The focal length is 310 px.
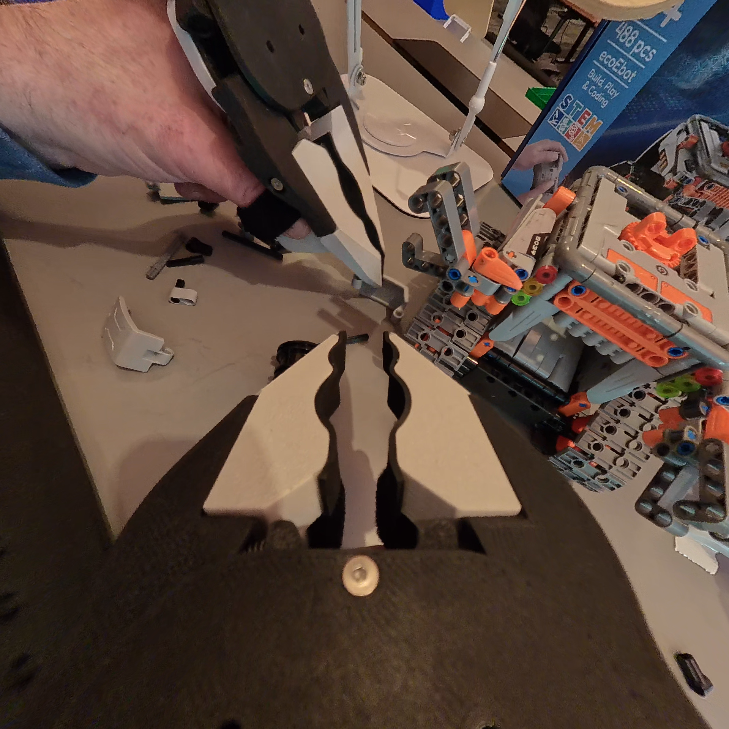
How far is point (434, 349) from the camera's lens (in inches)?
7.24

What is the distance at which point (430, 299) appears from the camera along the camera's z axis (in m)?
0.177

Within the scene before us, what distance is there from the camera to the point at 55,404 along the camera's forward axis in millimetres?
150

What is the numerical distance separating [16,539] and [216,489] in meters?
0.120

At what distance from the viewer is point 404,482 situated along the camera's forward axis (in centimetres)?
7.0

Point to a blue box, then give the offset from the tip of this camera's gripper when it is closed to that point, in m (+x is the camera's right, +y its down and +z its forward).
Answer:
(631,79), offset (0.211, -0.212, 0.091)

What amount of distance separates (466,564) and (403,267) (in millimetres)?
242

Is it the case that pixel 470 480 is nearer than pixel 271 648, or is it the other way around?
pixel 271 648

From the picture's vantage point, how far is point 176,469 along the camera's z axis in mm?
70

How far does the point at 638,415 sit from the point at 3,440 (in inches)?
12.23

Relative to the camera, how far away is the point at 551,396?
18.9cm

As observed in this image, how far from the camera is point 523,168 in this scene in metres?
0.331

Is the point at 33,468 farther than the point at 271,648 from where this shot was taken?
Yes

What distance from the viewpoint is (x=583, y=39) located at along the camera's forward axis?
3428 mm

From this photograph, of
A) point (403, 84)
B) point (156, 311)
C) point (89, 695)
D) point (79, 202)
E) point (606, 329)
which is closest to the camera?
point (89, 695)

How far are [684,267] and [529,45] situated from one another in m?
4.346

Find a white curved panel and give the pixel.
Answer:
(134, 343)

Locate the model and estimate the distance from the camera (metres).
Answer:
(591, 315), 0.139 metres

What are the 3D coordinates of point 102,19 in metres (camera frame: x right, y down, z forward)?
(-0.102, -0.134, 0.119)

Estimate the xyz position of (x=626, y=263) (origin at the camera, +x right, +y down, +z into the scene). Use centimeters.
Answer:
(11.1, -4.3, 13.0)
